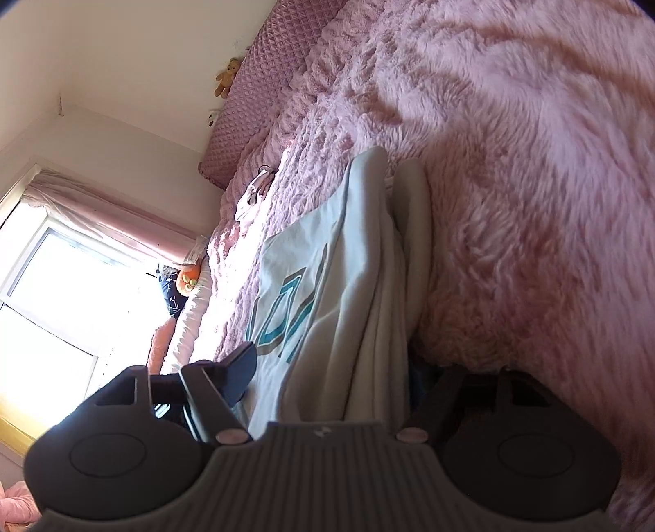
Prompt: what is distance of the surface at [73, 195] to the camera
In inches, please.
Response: About 58.4 inches

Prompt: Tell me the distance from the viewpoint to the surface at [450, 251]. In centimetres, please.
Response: About 12.2 centimetres

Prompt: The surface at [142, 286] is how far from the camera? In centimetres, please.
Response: About 231.5 centimetres

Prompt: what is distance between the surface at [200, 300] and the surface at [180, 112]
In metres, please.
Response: About 1.573 metres

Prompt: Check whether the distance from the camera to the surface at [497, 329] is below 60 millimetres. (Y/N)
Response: N

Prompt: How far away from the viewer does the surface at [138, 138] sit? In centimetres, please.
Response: About 206.1 centimetres

